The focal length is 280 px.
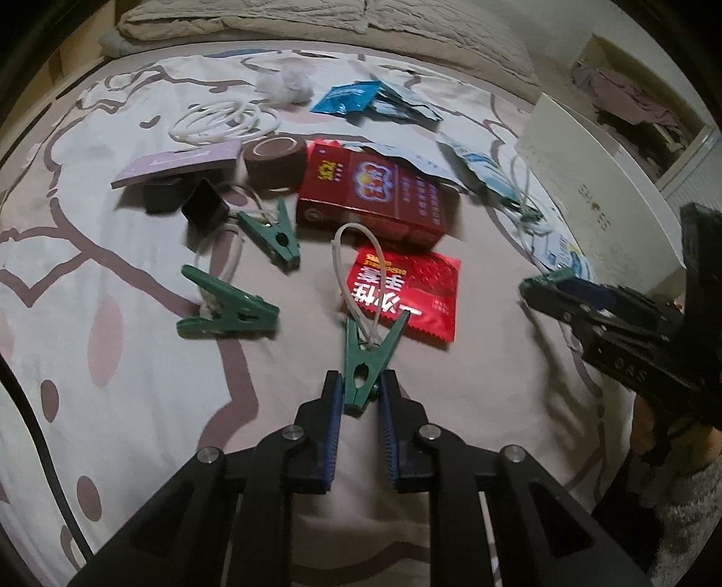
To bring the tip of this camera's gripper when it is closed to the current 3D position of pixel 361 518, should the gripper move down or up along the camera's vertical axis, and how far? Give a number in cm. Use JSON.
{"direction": "down", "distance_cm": 5.7}

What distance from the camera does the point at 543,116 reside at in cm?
25.4

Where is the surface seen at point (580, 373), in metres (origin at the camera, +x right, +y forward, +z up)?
(0.174, 0.164, -0.049)

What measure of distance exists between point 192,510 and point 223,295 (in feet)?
0.299

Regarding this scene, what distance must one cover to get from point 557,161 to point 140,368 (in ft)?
1.517

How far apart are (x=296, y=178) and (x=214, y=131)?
128mm

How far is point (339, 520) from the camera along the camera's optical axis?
96mm

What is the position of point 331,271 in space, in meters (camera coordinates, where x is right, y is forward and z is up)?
(-0.015, 0.151, 0.021)

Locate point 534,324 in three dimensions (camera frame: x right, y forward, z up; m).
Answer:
(0.126, 0.171, -0.010)

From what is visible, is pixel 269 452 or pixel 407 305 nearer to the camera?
pixel 269 452

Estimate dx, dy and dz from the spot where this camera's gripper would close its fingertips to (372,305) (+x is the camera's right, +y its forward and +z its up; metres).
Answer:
(0.007, 0.008, 0.037)

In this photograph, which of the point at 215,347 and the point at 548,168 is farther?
the point at 548,168

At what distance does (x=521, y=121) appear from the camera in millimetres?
386

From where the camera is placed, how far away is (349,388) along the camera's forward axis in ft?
0.399

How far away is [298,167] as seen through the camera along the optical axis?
0.511 feet

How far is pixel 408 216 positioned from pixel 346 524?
162 mm

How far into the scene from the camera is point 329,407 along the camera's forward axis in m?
0.092

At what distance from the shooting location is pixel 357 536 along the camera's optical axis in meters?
0.093

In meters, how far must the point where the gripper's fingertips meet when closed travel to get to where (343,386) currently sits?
0.011

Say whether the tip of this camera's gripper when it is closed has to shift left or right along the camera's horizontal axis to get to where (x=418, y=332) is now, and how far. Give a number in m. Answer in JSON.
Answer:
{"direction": "right", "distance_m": 0.032}

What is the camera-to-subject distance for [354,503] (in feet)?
0.331

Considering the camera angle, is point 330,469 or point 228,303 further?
point 228,303

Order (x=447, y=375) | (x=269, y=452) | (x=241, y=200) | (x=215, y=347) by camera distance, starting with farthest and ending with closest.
(x=241, y=200), (x=447, y=375), (x=215, y=347), (x=269, y=452)

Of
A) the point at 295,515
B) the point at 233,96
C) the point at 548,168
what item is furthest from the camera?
the point at 548,168

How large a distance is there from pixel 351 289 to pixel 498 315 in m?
0.099

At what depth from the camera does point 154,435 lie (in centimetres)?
8.9

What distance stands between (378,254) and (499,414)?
113 mm
